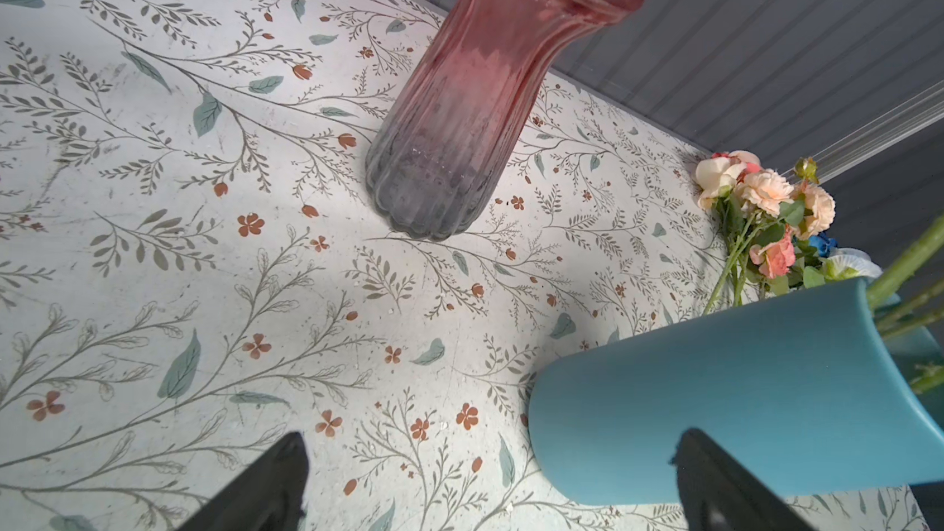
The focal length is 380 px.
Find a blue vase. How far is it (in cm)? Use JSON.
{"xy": [768, 394], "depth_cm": 15.3}
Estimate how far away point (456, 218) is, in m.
0.286
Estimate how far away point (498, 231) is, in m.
0.358
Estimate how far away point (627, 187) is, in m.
0.496
